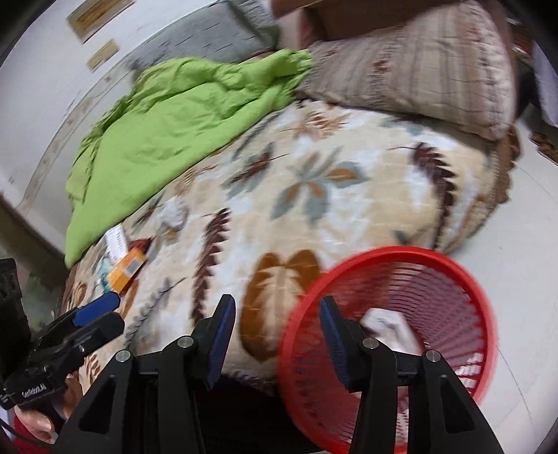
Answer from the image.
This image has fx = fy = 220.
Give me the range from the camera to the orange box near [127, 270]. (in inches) 14.5 in
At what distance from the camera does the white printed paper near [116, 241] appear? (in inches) 16.6 in
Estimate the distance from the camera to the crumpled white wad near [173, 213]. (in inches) 15.8 in
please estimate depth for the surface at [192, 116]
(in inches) 26.0 in
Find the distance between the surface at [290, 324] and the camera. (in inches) 7.8 in
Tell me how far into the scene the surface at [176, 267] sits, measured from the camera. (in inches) 13.4 in
